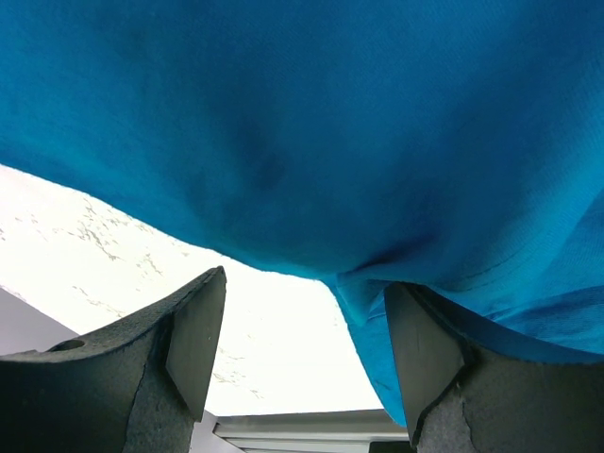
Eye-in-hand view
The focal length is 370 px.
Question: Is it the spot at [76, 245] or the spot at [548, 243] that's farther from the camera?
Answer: The spot at [76, 245]

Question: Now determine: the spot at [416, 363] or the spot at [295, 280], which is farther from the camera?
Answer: The spot at [295, 280]

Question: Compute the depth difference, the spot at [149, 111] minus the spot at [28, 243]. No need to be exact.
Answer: About -111 mm

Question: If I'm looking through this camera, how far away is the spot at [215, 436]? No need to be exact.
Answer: About 440 mm

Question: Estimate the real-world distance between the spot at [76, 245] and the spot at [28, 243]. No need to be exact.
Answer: About 43 mm

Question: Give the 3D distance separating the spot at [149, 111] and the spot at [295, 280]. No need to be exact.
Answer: About 98 mm

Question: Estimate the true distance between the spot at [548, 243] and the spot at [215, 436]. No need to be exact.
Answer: About 453 mm

